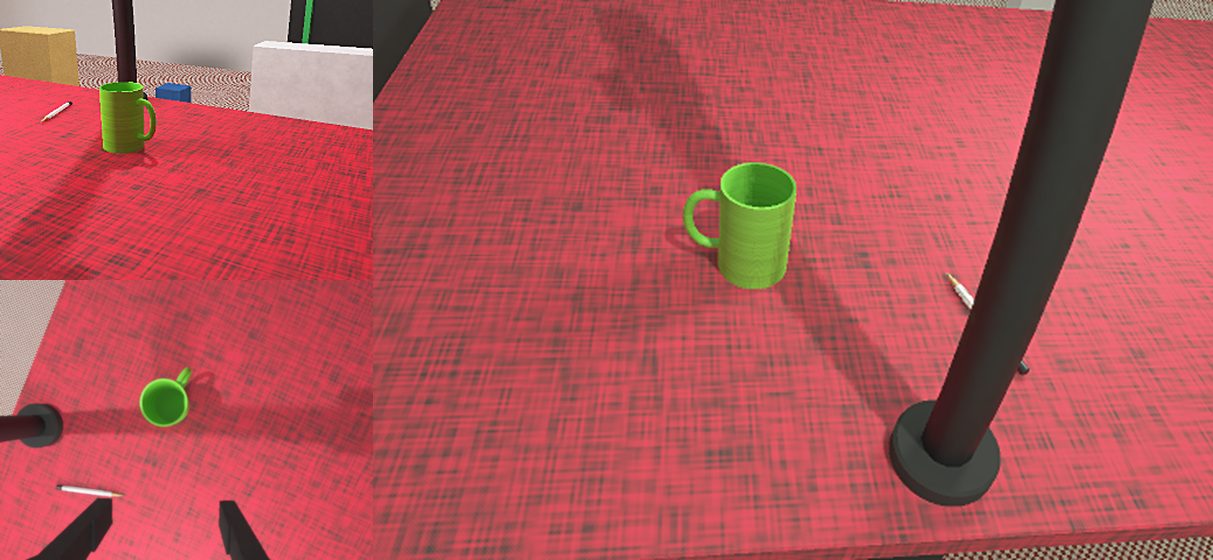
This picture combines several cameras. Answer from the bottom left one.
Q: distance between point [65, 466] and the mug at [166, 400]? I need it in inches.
10.0 inches

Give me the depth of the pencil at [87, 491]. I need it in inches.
16.3 inches

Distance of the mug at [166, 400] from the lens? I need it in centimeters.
40.6 centimeters

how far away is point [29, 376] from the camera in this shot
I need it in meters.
0.420 meters

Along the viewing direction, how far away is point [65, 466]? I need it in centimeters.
42.4 centimeters

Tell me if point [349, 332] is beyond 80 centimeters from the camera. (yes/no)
no

